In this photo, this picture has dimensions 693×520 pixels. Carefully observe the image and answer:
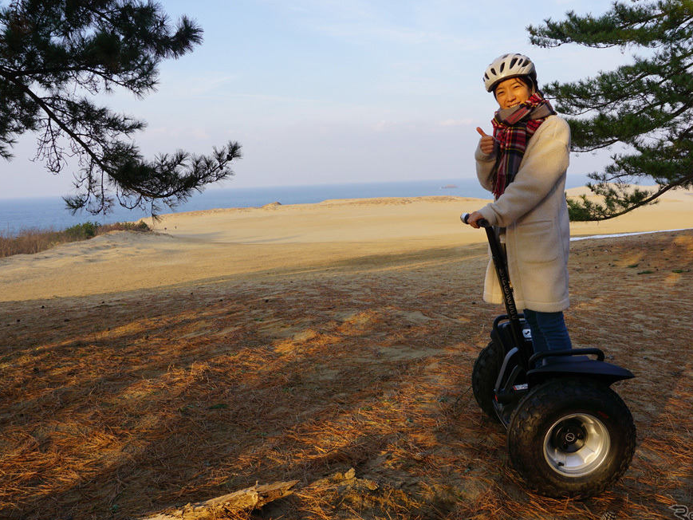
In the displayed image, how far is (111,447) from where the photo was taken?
292cm

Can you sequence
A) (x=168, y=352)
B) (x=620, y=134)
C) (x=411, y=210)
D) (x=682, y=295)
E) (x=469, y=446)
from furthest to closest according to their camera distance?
(x=411, y=210) > (x=620, y=134) > (x=682, y=295) > (x=168, y=352) > (x=469, y=446)

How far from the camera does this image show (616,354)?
4.14 metres

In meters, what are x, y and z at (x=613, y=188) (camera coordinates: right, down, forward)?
(5.23, -1.40, 9.55)

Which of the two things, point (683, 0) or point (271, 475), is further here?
point (683, 0)

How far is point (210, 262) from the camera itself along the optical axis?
15.8 metres

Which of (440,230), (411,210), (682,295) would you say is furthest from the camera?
(411,210)

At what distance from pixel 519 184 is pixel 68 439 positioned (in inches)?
115

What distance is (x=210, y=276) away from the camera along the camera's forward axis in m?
12.8

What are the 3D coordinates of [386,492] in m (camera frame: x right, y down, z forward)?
(0.19, 1.09, 2.33)

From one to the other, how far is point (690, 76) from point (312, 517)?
350 inches

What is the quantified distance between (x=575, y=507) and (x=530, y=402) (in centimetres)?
51

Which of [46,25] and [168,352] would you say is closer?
[168,352]

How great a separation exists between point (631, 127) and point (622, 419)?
7.56 metres

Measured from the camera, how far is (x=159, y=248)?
19.1m

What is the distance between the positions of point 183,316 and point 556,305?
15.4ft

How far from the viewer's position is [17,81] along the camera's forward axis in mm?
5492

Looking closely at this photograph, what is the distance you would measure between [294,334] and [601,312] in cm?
359

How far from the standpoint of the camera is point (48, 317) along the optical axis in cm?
658

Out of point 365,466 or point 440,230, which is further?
point 440,230

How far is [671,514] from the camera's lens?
7.05 feet

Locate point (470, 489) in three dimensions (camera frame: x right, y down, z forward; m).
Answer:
(0.59, 1.09, 2.36)

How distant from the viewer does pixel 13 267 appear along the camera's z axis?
14.4 metres
